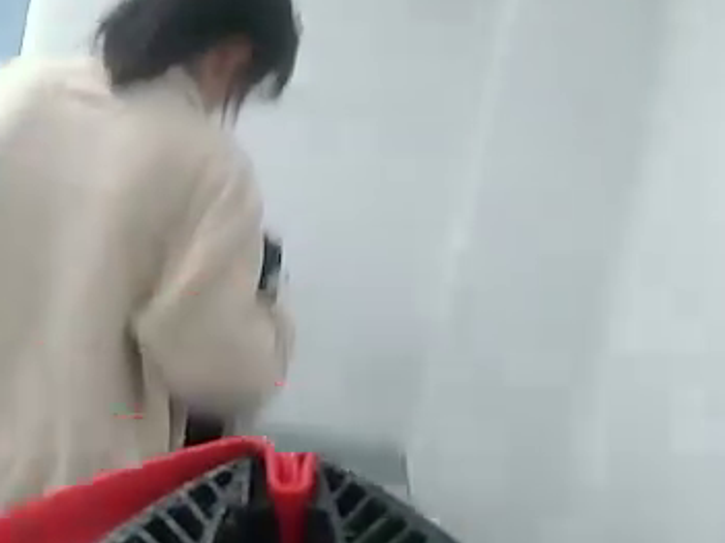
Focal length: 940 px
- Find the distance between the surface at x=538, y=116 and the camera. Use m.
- 1.537 meters from the camera.
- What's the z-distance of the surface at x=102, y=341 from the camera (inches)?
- Around 37.0 inches.
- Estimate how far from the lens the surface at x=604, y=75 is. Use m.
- The surface at x=604, y=75 sits about 1.410 meters away.
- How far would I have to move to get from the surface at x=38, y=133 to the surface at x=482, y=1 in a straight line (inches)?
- Close to 36.9 inches.
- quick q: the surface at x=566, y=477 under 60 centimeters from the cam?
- no
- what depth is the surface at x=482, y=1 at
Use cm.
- I'd say 165.1 centimeters.
